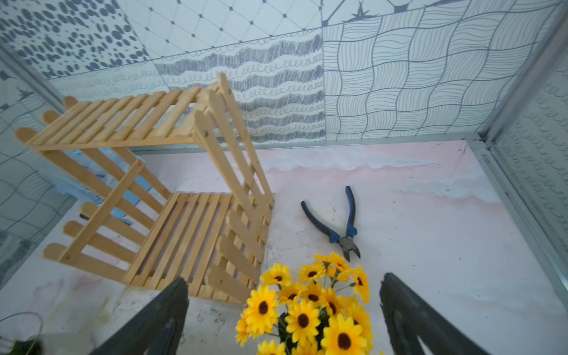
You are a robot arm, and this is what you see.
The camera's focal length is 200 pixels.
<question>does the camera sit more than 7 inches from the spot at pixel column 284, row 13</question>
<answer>Yes</answer>
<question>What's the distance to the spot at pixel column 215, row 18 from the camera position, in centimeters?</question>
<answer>40.4</answer>
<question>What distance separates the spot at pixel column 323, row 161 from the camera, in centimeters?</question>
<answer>52.3</answer>
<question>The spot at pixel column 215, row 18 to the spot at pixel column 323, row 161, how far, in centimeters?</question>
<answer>37.9</answer>
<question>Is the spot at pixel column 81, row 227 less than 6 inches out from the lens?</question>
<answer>No</answer>
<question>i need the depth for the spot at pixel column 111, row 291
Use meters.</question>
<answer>0.423</answer>
